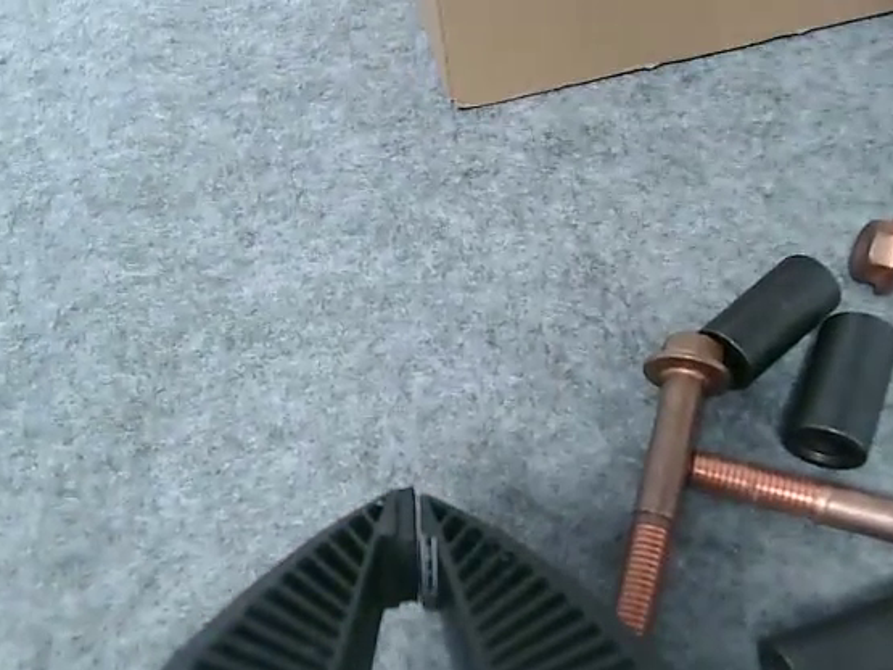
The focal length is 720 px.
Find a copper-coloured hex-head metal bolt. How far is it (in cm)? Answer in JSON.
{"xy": [686, 369], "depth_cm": 17.3}
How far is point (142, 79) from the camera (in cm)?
26.7
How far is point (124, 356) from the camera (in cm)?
20.8
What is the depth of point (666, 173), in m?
0.221
